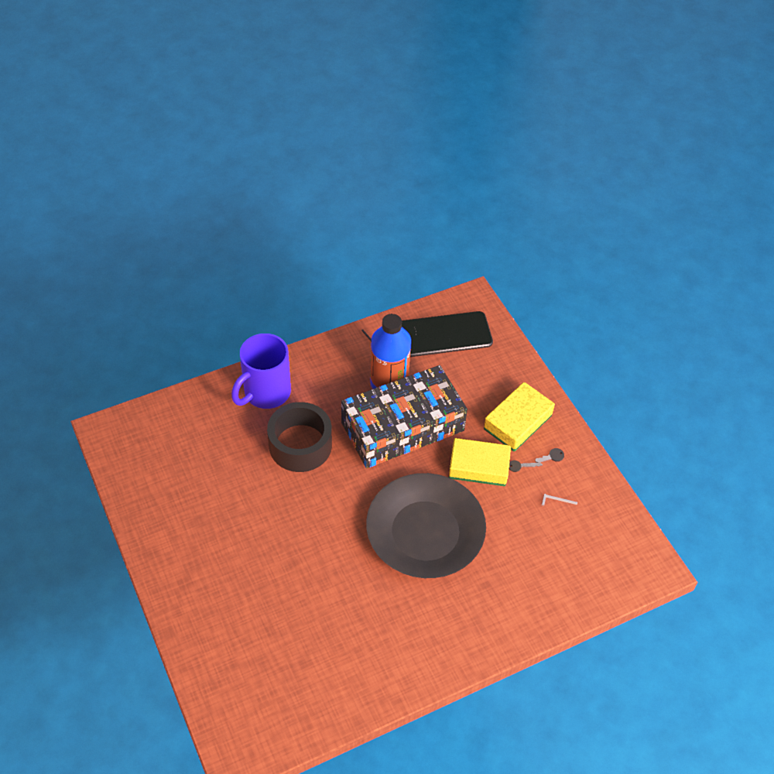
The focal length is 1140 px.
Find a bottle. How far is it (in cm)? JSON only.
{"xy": [389, 352], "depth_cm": 173.8}
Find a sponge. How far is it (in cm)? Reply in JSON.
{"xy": [480, 462], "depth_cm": 172.1}
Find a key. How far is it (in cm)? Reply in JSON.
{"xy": [518, 465], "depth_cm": 175.2}
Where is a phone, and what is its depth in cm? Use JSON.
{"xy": [448, 333], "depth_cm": 189.7}
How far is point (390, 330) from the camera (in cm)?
171.5
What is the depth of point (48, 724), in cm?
224.2
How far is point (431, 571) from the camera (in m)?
1.63
